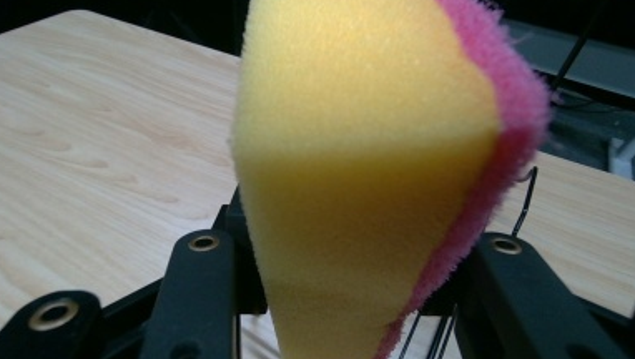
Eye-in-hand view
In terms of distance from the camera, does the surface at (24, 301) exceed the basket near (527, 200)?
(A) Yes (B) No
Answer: B
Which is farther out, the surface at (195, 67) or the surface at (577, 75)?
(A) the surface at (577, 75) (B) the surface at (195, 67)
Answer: A
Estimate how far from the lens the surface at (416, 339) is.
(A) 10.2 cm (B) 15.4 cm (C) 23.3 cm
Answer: C
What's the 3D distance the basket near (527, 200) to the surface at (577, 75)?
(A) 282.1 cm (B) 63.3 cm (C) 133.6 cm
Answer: C
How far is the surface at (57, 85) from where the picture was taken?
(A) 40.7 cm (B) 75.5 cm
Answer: A
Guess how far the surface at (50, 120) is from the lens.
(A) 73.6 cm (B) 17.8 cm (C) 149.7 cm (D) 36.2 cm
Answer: D
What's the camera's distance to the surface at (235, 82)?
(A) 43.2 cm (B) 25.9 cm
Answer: A
